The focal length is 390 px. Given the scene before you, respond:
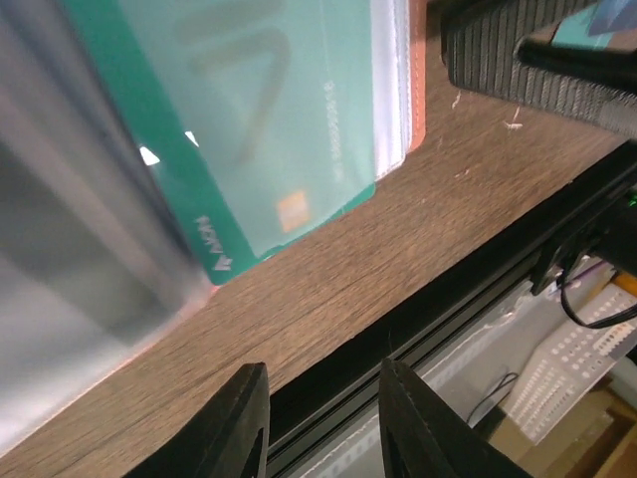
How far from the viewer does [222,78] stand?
7.0 cm

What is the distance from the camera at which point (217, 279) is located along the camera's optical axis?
0.098 m

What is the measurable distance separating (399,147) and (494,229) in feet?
0.447

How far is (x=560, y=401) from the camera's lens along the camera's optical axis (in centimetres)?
59.6

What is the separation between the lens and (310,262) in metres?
0.135

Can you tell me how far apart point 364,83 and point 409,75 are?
0.061 ft

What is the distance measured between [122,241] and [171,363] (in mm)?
59

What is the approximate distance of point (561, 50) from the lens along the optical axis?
3.46 inches

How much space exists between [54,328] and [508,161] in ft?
0.619

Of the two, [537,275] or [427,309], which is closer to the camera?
[427,309]

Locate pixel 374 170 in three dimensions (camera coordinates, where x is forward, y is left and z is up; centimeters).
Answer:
(11.2, -1.5, 2.1)

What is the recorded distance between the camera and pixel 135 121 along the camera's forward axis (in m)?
0.066

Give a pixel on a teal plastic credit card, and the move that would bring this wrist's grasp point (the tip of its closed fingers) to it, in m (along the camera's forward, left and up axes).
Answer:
[299,149], offset (-0.004, 0.006, 0.056)

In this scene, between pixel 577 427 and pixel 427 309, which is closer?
pixel 427 309

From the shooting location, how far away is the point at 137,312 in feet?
0.287

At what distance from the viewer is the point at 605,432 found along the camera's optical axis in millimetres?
2959

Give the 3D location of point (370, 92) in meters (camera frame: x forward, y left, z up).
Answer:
(0.094, -0.012, 0.036)

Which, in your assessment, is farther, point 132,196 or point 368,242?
point 368,242
